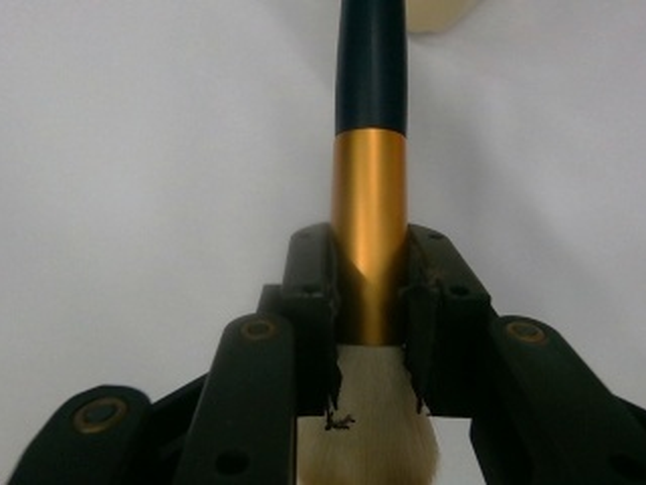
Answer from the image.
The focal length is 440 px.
Q1. What distance is the brush at x=370, y=203 from the camera at?
A1. 95 mm

Q2. Compute the norm of the vector from the surface at x=473, y=253 to the brush at x=370, y=203.
A2. 152 mm

Q3. Quick one: depth of the surface at x=178, y=239?
A3. 223 mm

Q4. Find the depth of the surface at x=43, y=114.
A4. 222 mm

Q5. How far does the surface at x=53, y=95 lie from the point of view of this shot?
A5. 223 mm

